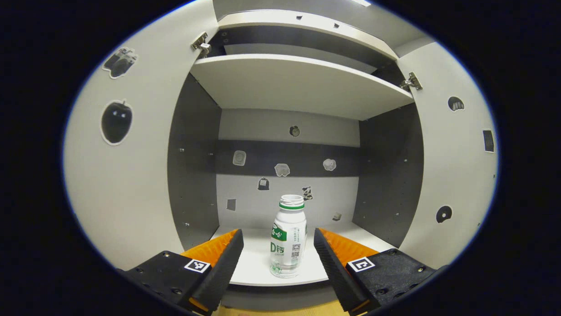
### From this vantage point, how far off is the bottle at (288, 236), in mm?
188

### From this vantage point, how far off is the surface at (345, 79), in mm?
229

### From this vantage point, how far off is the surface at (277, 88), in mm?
301

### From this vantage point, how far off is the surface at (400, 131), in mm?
284

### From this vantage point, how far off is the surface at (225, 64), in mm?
194

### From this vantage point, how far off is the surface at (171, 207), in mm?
170

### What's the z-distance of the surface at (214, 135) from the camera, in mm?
398

